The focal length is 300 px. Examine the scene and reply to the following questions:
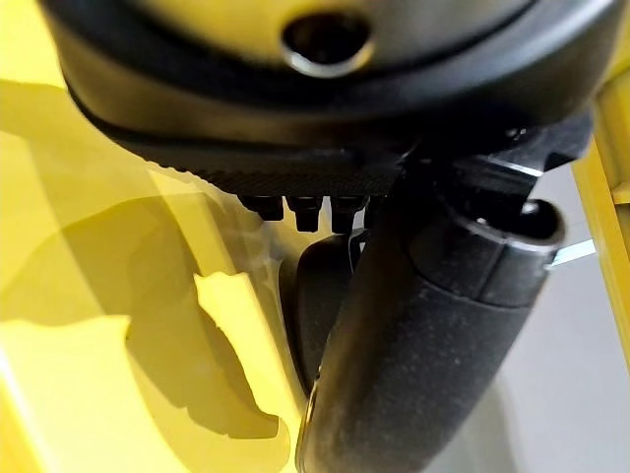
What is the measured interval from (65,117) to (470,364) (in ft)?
0.545

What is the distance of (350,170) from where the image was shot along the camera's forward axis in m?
0.065

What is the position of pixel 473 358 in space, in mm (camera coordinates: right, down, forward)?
(33, 25, 68)

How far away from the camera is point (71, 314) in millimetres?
106

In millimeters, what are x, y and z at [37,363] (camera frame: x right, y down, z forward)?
(-94, 37, 94)

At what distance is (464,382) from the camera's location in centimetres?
7.1

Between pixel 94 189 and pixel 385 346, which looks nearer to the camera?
pixel 385 346

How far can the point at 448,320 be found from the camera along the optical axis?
66 millimetres

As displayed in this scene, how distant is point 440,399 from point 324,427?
1.43 inches

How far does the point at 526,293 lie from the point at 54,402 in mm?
140

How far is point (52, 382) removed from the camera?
95 millimetres

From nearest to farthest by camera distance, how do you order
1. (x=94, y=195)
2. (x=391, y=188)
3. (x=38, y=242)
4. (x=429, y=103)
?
(x=429, y=103)
(x=391, y=188)
(x=38, y=242)
(x=94, y=195)

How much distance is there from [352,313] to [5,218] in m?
0.111

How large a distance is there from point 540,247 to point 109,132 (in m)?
0.089

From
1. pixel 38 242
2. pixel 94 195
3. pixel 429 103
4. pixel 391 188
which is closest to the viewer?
pixel 429 103

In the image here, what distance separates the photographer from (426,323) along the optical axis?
0.067 metres

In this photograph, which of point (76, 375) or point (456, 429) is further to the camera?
point (76, 375)

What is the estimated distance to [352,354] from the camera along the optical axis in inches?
3.07

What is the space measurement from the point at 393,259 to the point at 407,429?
0.048 meters

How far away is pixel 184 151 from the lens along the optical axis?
0.204 ft

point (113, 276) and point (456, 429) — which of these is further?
point (113, 276)

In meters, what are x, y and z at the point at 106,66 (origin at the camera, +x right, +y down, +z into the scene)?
(-0.035, -0.029, 0.047)

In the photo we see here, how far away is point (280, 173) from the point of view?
0.244 feet
